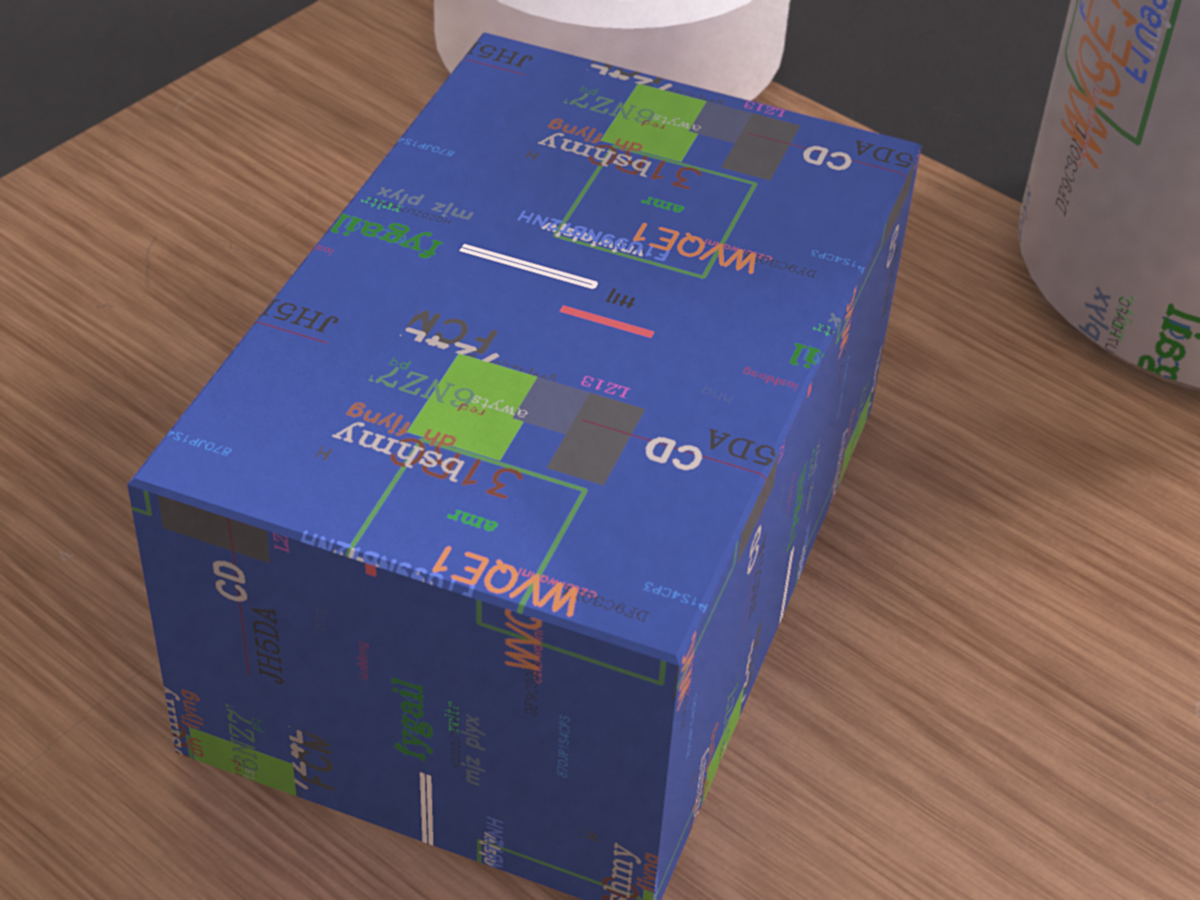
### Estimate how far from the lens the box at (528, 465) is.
roughly 275 millimeters

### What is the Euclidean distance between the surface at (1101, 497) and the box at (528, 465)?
roughly 133 millimeters

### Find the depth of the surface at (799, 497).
roughly 315 millimeters

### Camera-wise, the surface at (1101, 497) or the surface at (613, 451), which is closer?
the surface at (613, 451)

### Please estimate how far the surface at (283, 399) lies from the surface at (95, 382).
roughly 103 millimeters

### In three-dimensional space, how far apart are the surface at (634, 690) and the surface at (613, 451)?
roughly 36 millimeters

